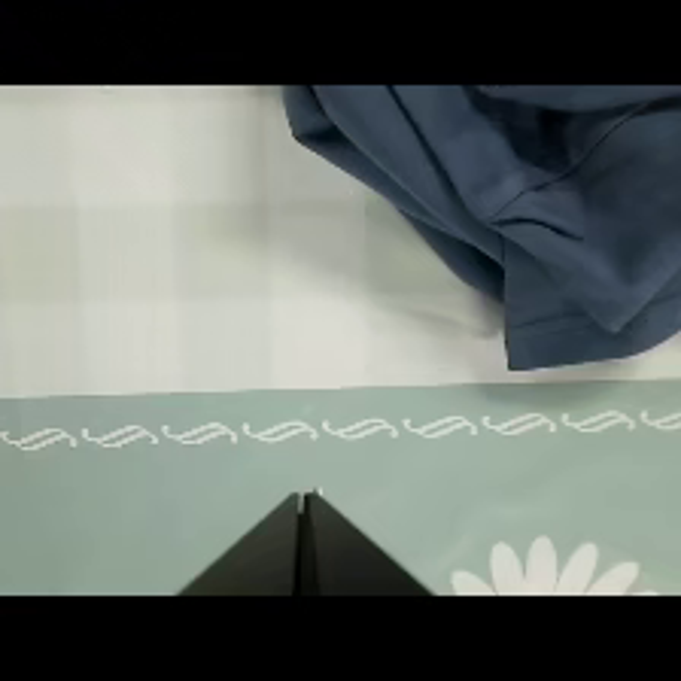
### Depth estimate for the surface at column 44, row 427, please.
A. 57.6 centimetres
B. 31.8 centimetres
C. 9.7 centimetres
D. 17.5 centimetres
B

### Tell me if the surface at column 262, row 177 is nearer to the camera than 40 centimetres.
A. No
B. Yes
B

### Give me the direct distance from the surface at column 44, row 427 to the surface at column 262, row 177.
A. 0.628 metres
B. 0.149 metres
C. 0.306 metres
B

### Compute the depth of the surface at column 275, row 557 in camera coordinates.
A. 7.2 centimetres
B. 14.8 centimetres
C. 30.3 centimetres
B

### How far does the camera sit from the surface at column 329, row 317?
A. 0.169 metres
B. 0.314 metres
B

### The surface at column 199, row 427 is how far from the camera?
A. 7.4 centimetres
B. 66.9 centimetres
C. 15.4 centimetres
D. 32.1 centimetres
D

